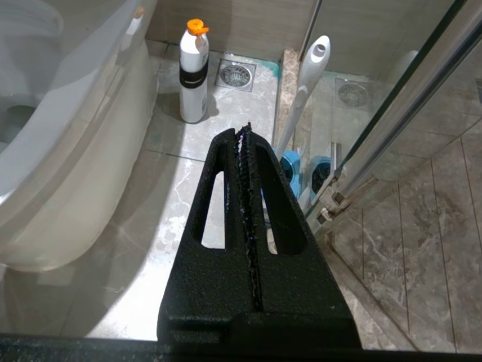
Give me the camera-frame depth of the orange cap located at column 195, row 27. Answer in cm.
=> approx. 68.0 cm
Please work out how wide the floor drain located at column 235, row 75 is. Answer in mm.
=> approx. 98 mm
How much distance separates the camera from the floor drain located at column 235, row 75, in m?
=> approx. 0.991 m
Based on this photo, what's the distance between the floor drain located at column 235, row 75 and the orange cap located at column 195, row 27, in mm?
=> approx. 328 mm
